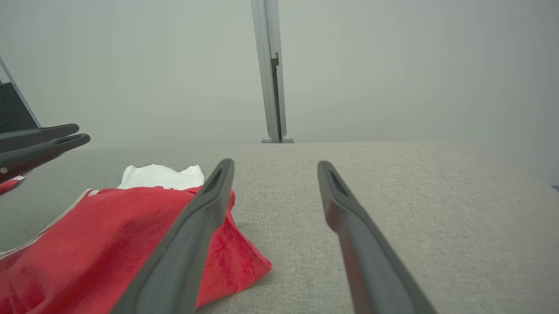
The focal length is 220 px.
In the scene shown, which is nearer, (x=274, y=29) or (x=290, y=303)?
(x=290, y=303)

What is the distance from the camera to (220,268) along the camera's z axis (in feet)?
0.57

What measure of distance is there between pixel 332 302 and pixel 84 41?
934 mm

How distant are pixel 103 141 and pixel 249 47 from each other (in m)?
0.71

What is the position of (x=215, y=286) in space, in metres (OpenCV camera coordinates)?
(-0.050, 0.106, 0.169)

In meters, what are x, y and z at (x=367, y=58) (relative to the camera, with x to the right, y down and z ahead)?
(0.240, -0.259, 0.564)

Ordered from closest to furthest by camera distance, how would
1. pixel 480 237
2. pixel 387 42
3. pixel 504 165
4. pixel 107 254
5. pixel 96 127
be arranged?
pixel 107 254 → pixel 480 237 → pixel 504 165 → pixel 387 42 → pixel 96 127

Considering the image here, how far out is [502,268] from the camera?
0.561 feet

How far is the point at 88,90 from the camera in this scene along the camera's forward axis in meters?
0.73

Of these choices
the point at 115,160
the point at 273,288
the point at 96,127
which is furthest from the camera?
the point at 96,127

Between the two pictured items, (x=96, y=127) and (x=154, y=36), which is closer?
(x=154, y=36)

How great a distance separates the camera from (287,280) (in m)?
0.18

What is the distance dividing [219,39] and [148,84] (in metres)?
0.29

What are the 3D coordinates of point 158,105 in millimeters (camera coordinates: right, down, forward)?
(-403, -169, 718)

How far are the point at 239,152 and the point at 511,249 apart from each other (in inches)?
14.57

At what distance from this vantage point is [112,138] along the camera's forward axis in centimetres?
82.1

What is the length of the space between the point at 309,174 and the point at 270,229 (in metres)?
0.11

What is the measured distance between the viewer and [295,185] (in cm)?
29.0

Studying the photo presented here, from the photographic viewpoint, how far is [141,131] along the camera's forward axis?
785 mm

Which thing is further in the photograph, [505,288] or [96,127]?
[96,127]

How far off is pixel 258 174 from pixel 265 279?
15.9 cm

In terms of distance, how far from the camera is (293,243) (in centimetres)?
21.1

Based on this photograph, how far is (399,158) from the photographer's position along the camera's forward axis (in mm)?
338
